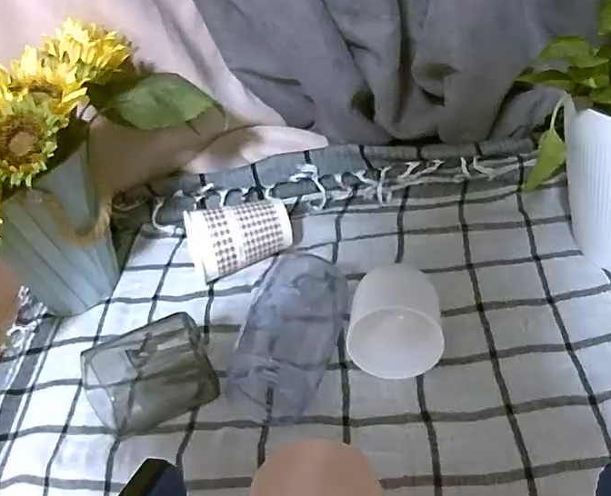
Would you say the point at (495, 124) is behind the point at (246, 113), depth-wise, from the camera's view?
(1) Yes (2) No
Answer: 2
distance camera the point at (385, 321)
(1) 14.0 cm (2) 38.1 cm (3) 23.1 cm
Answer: 2
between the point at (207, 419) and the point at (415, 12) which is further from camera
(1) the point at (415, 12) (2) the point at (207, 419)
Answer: 1
